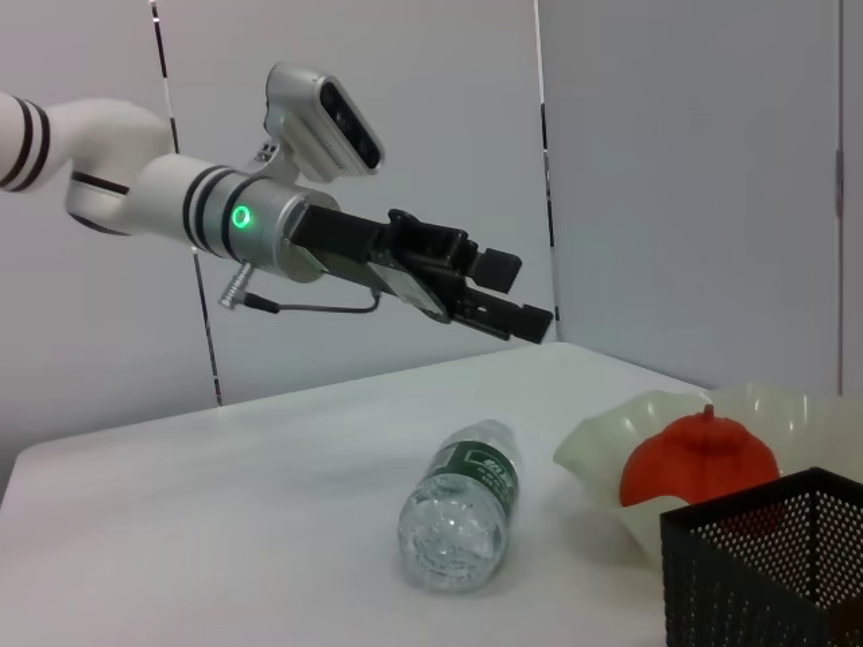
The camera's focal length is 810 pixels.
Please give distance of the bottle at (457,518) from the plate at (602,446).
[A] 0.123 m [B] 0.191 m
[A] 0.123 m
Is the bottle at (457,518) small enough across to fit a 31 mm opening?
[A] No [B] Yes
[A] No
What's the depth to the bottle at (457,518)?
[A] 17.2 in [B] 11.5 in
[A] 17.2 in
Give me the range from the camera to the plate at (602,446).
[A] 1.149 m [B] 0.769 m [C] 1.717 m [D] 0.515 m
[D] 0.515 m
